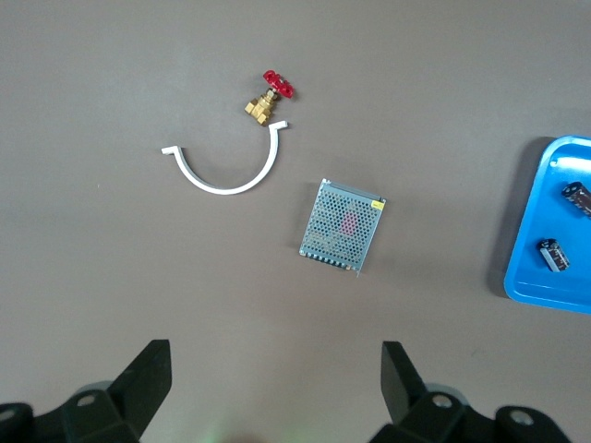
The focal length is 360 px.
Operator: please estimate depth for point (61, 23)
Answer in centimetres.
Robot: 54.2 centimetres
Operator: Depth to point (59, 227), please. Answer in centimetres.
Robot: 61.0 centimetres
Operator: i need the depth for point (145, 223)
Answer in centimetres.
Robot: 60.2 centimetres
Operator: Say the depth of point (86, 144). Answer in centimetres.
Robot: 57.9 centimetres
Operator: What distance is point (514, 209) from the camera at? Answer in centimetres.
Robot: 56.9 centimetres
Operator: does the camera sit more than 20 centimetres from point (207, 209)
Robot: yes
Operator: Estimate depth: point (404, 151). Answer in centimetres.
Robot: 55.8 centimetres
